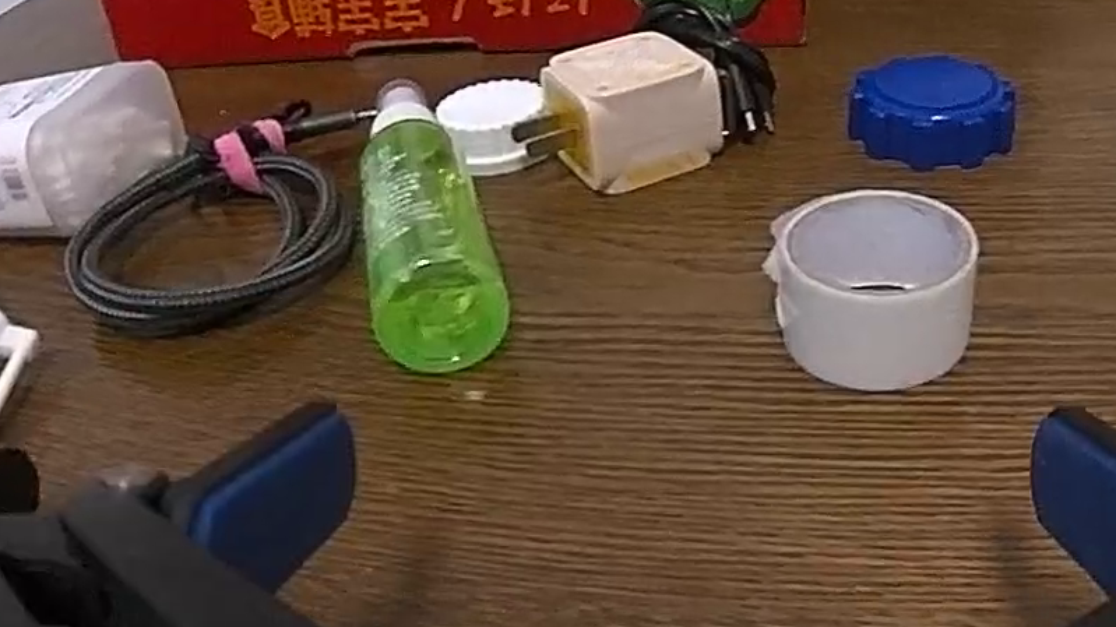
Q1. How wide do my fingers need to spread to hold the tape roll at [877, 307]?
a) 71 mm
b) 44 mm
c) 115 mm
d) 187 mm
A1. b) 44 mm

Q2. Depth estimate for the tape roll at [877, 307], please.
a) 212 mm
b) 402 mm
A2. a) 212 mm

